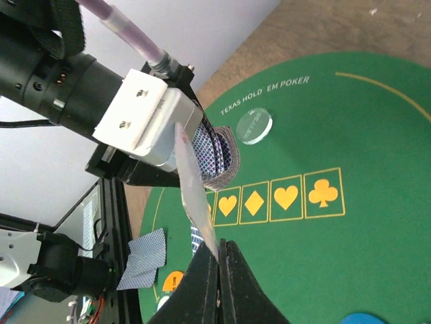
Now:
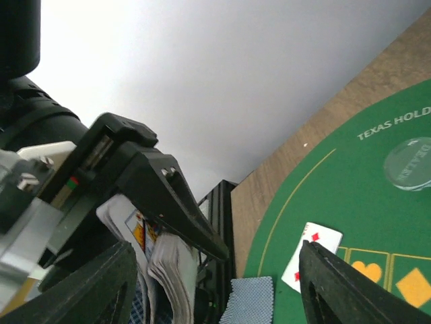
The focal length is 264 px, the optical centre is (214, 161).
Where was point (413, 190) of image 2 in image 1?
[253, 143]
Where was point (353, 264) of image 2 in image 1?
[220, 201]
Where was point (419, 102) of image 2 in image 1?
[256, 86]
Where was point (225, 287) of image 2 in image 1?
[123, 253]
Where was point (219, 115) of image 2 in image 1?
hidden
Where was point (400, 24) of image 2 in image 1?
[246, 33]
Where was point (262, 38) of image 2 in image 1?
[142, 31]
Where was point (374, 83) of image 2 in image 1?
[230, 73]
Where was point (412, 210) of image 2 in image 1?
[252, 156]
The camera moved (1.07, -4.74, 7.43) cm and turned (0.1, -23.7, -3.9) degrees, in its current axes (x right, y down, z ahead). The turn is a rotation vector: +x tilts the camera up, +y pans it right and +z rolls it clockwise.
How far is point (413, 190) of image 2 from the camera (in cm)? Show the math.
Same point in image 1: (253, 143)
Lens distortion: small
Without the rotation = (253, 143) rotated by (-0.1, 23.7, 3.9) degrees = (381, 148)
Parallax in y = 148 - 190 = -42 px
Pixels from centre = 148 - 161 = -13 px
Depth = (focal length * move down - pixels from centre * move ahead) / parallax = (264 * (-4.74) - (-13) * 7.43) / (-42) = (-1251.36 - (-96.59)) / (-42) = -1154.77 / (-42) = 27.5 cm
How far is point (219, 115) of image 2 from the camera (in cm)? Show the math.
Same point in image 1: hidden, so can't triangulate
Depth by eye ~ 57.0 cm
